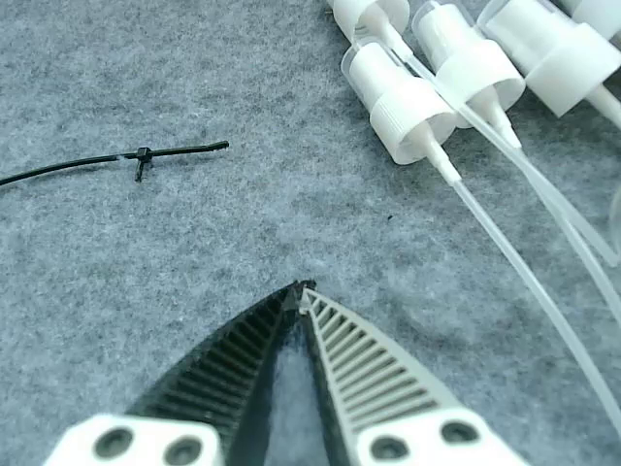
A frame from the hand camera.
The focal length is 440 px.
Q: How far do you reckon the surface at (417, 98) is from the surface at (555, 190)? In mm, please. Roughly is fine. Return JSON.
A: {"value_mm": 51}
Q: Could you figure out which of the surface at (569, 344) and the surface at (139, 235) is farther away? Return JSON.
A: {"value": "surface at (139, 235)"}
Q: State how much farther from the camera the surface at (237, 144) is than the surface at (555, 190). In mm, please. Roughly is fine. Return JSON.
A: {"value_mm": 31}
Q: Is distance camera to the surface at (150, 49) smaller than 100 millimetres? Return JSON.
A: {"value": false}
